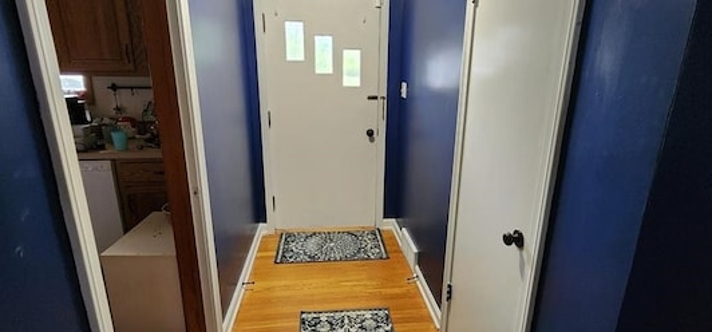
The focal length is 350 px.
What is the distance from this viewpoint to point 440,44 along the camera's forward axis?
1.90 metres

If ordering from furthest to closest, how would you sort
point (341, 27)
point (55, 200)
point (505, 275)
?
point (341, 27), point (505, 275), point (55, 200)

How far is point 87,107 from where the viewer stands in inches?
107

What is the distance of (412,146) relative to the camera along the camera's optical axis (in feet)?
8.26

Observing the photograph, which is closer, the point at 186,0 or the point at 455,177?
the point at 186,0

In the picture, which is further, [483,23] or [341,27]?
[341,27]

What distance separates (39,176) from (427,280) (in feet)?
6.62

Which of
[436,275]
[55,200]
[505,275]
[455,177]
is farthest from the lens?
[436,275]

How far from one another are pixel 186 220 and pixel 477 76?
141 cm

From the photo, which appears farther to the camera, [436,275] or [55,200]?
[436,275]

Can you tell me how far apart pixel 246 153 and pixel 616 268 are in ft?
7.51

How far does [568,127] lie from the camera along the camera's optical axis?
971mm

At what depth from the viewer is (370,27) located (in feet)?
8.68

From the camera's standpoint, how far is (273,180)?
2921mm

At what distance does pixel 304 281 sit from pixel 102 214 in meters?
1.50

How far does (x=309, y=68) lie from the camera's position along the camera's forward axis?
2683 millimetres

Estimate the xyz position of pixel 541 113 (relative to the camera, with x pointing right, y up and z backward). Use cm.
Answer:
(55, 16, -103)

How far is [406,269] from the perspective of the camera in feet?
8.36

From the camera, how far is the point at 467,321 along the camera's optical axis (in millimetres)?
1623

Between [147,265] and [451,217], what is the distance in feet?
4.91

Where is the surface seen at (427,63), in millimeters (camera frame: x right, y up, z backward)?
(444, 635, -2131)

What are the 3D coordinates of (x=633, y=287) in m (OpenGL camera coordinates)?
(0.62, -0.27, -0.79)

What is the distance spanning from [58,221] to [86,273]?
141mm
